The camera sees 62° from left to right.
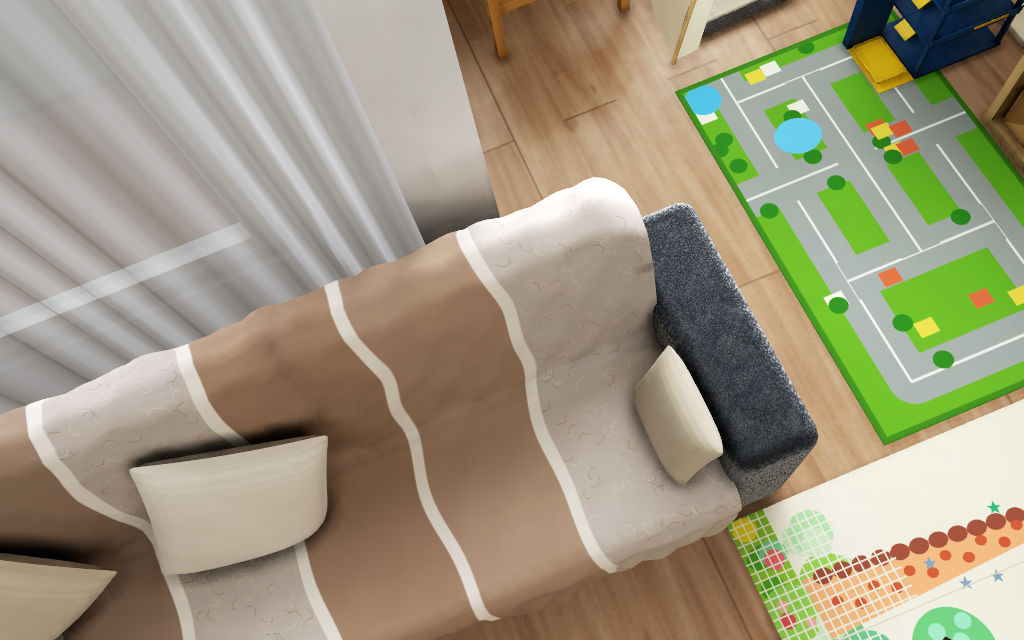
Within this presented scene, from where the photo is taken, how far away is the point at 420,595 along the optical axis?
6.521ft

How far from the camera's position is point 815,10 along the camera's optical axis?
3.02 m

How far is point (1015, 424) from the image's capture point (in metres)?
2.38

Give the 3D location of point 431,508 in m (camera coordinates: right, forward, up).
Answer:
(-0.195, 2.065, -0.456)

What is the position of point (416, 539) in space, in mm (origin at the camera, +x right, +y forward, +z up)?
(-228, 2039, -525)

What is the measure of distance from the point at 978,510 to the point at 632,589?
3.149 feet

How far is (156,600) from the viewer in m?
2.06

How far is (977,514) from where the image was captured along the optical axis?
230.7cm

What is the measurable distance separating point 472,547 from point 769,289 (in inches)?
49.36

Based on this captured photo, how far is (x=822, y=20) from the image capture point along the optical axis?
3.00 m

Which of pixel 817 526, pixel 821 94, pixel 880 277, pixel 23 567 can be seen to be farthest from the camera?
pixel 821 94

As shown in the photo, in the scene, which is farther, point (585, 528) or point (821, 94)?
point (821, 94)

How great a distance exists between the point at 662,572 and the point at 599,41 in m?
1.85

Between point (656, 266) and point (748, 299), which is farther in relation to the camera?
point (748, 299)

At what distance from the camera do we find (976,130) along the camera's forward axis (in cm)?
275.5

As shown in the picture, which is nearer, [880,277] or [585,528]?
[585,528]

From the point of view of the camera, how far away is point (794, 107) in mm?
2870

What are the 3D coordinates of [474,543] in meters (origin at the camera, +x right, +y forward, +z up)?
(-0.089, 2.018, -0.529)

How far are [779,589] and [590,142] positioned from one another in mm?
1539

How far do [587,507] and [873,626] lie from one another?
2.864 ft

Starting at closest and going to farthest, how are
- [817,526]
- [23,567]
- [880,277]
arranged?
1. [23,567]
2. [817,526]
3. [880,277]

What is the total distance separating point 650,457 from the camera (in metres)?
2.05

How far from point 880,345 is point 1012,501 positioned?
0.54m
